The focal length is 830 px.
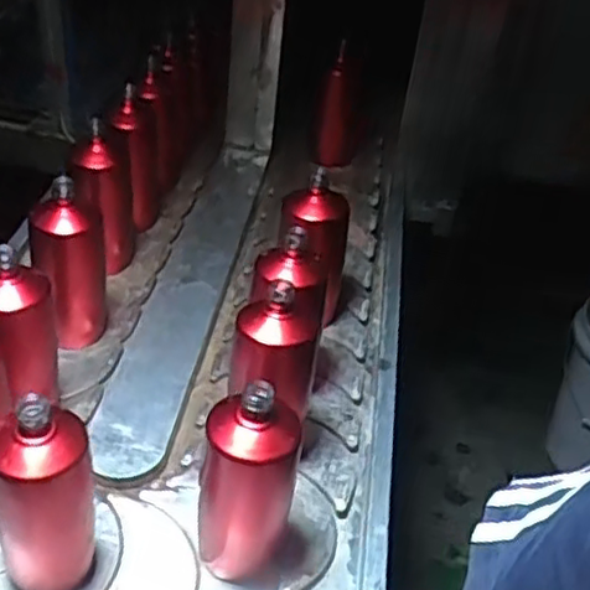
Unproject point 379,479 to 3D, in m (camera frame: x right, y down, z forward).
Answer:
(0.085, 0.186, 0.834)

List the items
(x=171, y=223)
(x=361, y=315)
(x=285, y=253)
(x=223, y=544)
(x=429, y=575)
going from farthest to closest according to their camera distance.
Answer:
(x=429, y=575) → (x=171, y=223) → (x=361, y=315) → (x=285, y=253) → (x=223, y=544)

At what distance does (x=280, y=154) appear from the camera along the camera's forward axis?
1456mm

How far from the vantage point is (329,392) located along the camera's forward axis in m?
0.950

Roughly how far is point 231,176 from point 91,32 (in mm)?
317

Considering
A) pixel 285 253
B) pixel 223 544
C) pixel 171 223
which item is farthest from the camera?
pixel 171 223

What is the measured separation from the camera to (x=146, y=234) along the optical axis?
1.190 m

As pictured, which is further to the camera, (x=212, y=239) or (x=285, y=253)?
(x=212, y=239)

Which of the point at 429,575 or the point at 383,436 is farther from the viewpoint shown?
the point at 429,575

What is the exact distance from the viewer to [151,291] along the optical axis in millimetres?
1060

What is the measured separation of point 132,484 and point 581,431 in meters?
1.173

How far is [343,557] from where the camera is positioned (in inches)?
30.55

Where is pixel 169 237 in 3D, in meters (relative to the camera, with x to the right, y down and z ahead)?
(-0.182, -0.083, 1.191)

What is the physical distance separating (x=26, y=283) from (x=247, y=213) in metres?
0.534

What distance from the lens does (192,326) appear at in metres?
1.010

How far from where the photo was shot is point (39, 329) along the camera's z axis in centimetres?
80.3

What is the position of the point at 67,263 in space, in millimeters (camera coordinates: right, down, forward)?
(-251, -35, 908)

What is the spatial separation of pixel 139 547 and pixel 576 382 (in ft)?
3.920

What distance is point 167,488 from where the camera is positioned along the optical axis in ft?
2.669

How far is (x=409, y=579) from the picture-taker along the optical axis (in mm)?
1545

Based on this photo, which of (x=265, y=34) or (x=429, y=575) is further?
(x=429, y=575)

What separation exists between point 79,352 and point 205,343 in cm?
14.8

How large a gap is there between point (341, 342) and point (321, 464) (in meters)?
0.206
